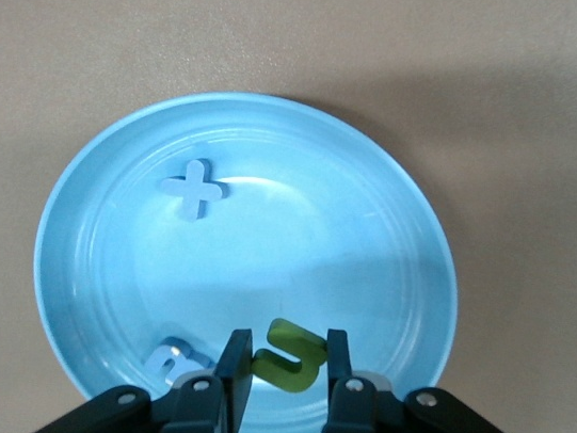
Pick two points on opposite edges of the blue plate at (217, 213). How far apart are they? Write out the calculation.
True size ≈ 18.6 cm
Edges: (35, 245), (446, 244)
Size in pixels = sqrt((446 - 35)^2 + (245 - 244)^2) = 411 px
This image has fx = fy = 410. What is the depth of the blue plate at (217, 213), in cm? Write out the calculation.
Depth = focal length * true size / size in pixels = 410 * 18.6 / 411 = 18.6 cm
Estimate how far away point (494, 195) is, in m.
0.197
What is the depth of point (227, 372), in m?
0.128
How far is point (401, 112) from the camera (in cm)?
18.9
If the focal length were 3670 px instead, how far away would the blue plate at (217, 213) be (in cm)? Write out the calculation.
Depth = focal length * true size / size in pixels = 3670 * 18.6 / 411 = 166.1 cm
